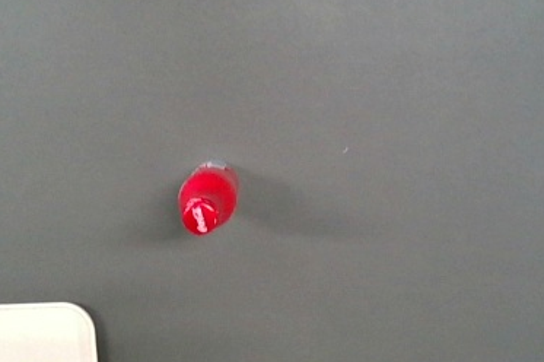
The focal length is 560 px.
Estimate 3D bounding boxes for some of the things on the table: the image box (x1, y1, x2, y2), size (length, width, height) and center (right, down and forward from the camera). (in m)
1. red bottle: [178, 161, 238, 235]; [0.052, 0.044, 0.147]; [-0.059, 0.012, 0.538] m

